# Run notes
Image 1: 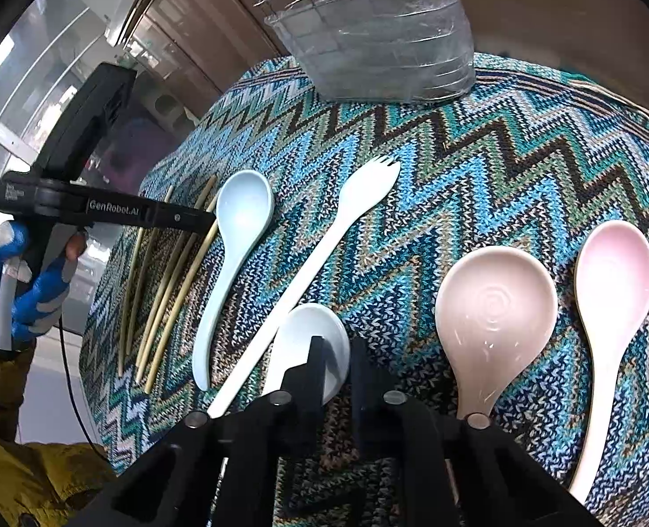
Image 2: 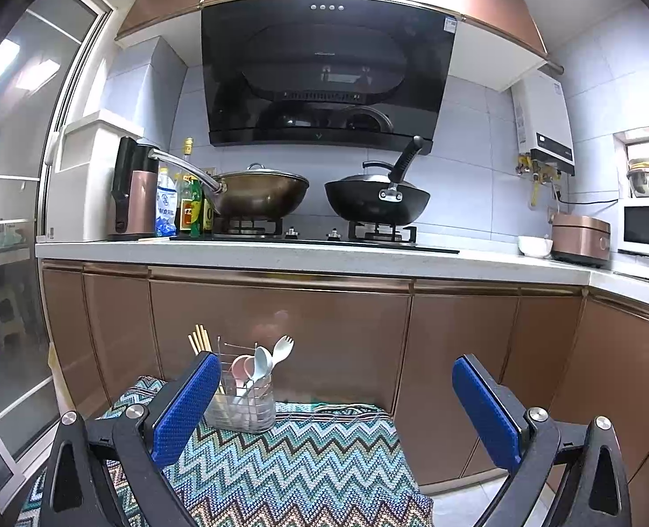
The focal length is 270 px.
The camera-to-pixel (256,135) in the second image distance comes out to 95.7 centimeters.
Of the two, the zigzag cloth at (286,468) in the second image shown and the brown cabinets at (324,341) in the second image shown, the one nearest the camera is the zigzag cloth.
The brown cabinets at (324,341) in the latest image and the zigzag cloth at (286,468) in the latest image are 26.2 centimeters apart.
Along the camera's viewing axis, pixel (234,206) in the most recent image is 72.1 centimeters out.
